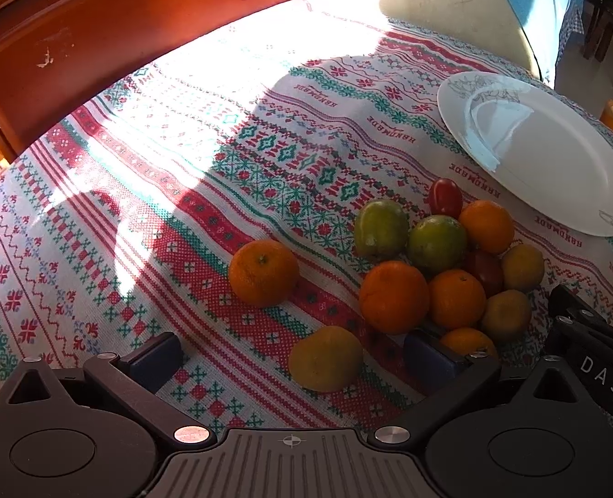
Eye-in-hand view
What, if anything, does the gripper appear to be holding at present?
Nothing; its jaws are open
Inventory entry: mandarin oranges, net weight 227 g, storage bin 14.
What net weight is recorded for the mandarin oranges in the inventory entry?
The recorded net weight of the mandarin oranges is 227 g.
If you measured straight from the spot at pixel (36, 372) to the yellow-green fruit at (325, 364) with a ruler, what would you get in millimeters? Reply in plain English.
About 103 mm apart.
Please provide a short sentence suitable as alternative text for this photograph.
A black gripper is positioned near a group of round, fruit-like objects and a white plate on a patterned surface.
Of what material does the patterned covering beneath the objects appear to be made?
Woven fabric
